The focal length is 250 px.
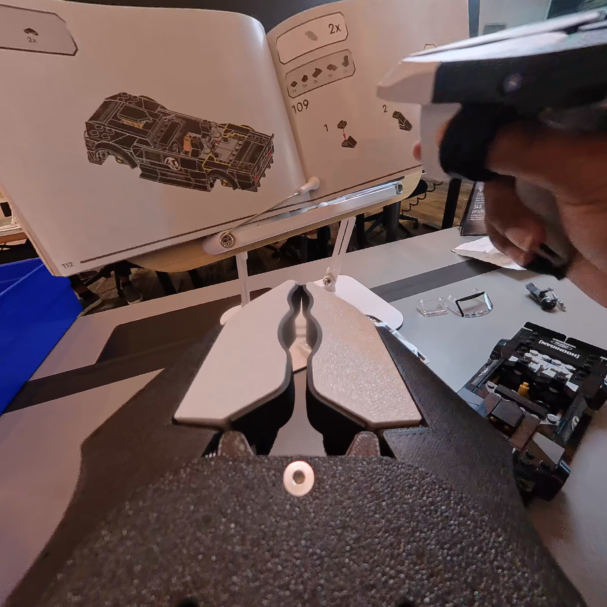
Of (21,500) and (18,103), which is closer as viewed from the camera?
(18,103)

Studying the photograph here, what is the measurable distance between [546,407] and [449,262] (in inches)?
12.06

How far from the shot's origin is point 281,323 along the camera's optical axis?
96mm

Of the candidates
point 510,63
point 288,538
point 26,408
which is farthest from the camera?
point 26,408

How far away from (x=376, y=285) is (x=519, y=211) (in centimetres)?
28.4

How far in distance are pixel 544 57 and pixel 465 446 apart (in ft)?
0.402

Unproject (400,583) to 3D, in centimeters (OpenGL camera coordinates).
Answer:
(1.4, -4.2, -3.8)

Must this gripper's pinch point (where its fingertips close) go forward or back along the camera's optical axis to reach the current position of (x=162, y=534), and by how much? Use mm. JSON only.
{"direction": "back", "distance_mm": 102}

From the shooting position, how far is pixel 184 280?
2.147 metres

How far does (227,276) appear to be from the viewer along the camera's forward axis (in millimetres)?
2166

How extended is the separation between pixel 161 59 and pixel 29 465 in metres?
0.342

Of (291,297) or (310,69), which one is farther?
(310,69)

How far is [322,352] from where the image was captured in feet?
0.274

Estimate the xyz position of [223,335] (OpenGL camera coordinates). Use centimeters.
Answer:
(-2.8, -1.1, -9.0)

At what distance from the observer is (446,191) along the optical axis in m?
3.411

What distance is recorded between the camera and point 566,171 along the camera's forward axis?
0.319 ft

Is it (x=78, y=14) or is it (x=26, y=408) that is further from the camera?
(x=26, y=408)

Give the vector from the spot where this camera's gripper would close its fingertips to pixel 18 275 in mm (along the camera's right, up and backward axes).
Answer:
(-458, 36, -267)

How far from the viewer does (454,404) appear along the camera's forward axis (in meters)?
0.068

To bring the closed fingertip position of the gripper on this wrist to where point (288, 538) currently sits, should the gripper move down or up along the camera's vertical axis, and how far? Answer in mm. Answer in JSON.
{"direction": "down", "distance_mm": 48}

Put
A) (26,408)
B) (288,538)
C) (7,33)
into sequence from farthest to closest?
(26,408) → (7,33) → (288,538)

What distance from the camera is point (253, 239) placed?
0.200 m

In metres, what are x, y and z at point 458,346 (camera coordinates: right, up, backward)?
(0.175, -0.048, -0.286)

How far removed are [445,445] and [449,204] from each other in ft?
8.538

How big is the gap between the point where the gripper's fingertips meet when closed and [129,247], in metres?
0.111

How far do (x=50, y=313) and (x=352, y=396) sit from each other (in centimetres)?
49.8

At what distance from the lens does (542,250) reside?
0.140 m
